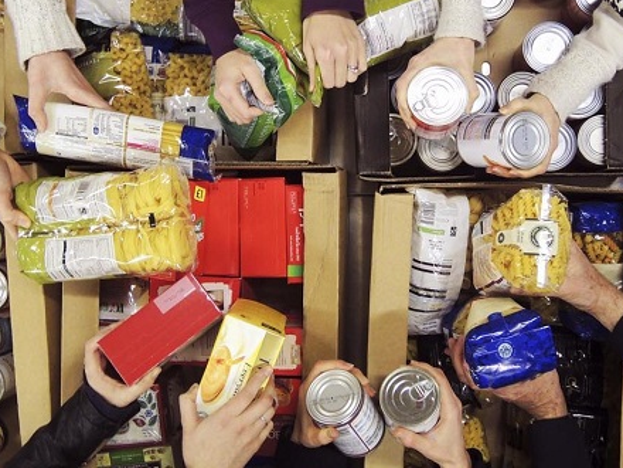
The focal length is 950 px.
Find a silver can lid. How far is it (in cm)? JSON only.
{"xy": [334, 397], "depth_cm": 114.7}
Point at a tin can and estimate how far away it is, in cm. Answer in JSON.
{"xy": [503, 139], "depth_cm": 117.9}
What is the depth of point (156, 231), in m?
1.174
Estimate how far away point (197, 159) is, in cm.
125.2
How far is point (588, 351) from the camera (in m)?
1.361
